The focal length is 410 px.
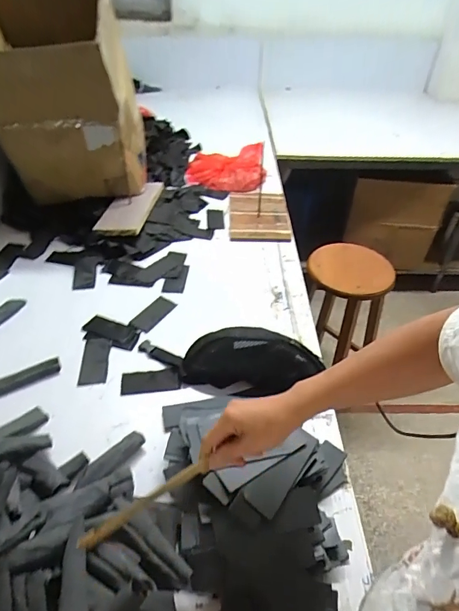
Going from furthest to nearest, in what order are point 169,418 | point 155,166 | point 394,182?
point 394,182, point 155,166, point 169,418

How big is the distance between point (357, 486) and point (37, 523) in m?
1.273

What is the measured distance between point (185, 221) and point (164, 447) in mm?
744

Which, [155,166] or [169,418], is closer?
[169,418]

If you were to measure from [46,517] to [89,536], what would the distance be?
0.168 m

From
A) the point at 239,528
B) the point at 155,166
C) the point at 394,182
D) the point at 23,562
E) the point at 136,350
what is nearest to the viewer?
the point at 23,562

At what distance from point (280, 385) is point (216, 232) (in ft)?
1.974

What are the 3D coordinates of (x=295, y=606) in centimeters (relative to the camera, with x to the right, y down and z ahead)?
(8.7, 39.9, 54.8)

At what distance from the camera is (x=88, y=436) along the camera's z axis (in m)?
0.753

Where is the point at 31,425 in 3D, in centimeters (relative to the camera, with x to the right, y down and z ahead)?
(-35.2, 21.5, 73.8)

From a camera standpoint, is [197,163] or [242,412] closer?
[242,412]

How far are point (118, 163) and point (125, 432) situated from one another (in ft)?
2.423

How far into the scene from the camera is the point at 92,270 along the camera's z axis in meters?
1.097

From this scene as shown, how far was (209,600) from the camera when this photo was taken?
0.571 meters

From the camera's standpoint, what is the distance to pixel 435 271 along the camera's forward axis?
7.491ft

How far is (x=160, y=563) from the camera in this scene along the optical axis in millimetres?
559

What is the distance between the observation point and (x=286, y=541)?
22.80 inches

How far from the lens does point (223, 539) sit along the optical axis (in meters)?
0.568

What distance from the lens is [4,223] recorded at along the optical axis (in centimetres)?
120.1

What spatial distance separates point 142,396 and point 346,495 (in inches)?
15.99

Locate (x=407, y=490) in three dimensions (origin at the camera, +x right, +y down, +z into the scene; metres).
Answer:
(0.642, 0.668, 1.498)

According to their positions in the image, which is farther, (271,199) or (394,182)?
(394,182)

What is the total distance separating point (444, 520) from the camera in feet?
0.751
